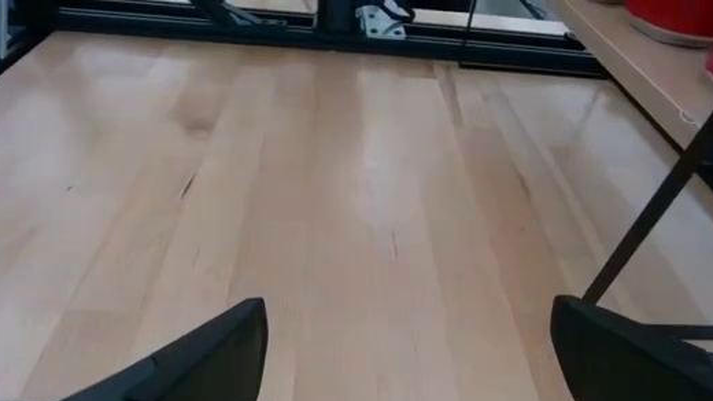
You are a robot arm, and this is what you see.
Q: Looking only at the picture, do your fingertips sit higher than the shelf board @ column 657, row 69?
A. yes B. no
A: B. no
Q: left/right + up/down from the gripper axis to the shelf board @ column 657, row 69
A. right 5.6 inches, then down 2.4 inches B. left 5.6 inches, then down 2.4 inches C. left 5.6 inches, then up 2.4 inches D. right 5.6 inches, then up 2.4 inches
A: D. right 5.6 inches, then up 2.4 inches
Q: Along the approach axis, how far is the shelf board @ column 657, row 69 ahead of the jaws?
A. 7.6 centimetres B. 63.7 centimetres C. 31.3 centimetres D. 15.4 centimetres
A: D. 15.4 centimetres
